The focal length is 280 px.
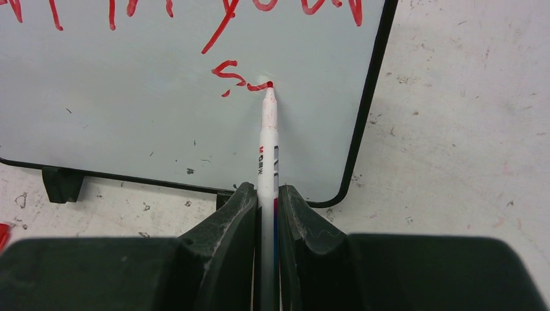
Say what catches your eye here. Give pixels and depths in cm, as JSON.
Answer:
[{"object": "new stroke", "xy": [233, 74], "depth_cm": 15.7}, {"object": "white marker", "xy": [268, 136], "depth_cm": 14.1}, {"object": "board", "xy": [162, 109], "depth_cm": 18.0}]

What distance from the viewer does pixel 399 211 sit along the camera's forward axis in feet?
0.769

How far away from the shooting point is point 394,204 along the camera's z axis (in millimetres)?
236

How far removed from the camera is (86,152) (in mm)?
215

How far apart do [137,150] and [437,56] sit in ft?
0.927

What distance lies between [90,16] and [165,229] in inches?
6.49

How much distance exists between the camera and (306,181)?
19.5 cm

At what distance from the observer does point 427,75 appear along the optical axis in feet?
0.872

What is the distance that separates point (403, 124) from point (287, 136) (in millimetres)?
136

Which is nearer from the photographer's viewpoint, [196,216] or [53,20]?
[53,20]

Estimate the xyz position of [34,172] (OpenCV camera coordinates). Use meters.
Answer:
(-0.223, 0.016, 0.259)

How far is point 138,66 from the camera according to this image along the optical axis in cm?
16.6

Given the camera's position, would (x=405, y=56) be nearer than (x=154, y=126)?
No

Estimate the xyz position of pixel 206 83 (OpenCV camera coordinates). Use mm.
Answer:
(-39, -41, 164)

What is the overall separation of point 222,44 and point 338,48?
0.199 ft

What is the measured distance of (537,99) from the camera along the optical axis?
0.254 meters

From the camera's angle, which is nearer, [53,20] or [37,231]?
[53,20]

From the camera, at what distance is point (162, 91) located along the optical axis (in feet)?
0.565
